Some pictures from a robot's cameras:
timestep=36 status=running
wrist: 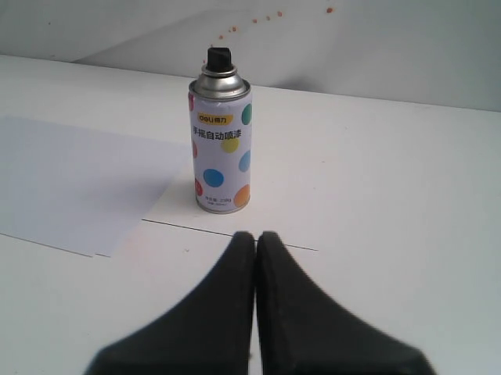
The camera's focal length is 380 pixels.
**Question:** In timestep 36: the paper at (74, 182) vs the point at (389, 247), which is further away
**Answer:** The paper at (74, 182).

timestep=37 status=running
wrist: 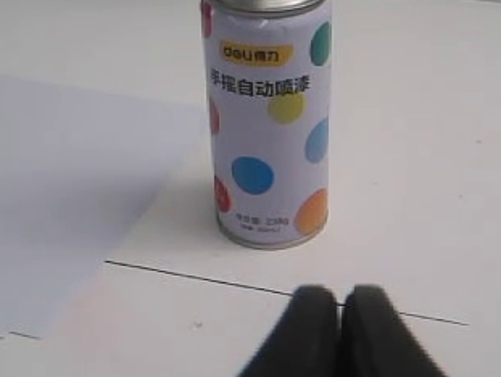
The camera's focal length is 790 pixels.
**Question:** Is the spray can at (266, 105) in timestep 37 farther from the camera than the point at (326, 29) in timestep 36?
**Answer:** No.

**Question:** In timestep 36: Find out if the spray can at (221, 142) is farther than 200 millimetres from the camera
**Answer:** Yes.

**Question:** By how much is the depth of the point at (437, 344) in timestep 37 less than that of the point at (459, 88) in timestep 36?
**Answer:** 274 millimetres.

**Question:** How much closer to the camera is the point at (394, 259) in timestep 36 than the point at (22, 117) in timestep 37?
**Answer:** 168 millimetres.

